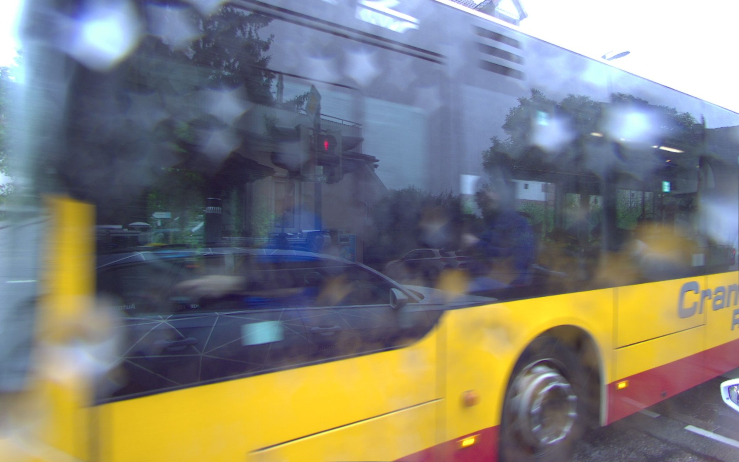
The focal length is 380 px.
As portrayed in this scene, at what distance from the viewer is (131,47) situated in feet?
4.24

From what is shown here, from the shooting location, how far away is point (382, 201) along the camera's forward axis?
2180 millimetres

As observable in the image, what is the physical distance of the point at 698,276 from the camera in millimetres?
3266

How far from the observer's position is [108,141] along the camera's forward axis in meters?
2.44

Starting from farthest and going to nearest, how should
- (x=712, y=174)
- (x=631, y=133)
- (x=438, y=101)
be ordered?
(x=712, y=174) → (x=631, y=133) → (x=438, y=101)

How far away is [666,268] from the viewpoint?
9.65 ft

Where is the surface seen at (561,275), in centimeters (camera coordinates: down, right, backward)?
(25, 117, -234)

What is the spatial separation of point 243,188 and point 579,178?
6092mm

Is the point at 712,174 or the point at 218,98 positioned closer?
the point at 218,98

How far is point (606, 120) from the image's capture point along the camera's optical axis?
274 centimetres

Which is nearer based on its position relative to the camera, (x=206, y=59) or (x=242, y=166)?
(x=206, y=59)

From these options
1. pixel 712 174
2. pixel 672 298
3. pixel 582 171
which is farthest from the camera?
pixel 712 174

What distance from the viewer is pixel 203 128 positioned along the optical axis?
1.07m

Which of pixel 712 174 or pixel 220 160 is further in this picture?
pixel 712 174

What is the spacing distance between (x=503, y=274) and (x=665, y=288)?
162 cm

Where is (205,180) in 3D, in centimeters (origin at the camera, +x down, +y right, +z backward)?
(-14, -47, -106)

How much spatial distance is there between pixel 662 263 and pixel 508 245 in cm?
193

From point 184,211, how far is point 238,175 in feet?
0.71

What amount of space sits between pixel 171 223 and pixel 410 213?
44.8 inches

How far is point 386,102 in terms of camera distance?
1.72m

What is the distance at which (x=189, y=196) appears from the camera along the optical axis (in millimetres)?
1079

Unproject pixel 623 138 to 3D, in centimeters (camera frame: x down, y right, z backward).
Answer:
(-66, 182, -274)

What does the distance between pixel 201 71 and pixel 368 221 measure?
3.86ft
